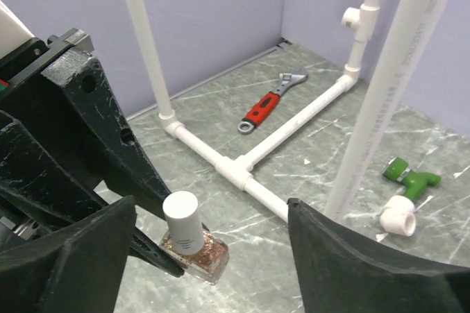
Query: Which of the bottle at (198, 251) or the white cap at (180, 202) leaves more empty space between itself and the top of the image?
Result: the bottle
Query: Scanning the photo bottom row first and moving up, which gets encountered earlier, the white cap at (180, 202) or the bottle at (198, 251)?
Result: the bottle
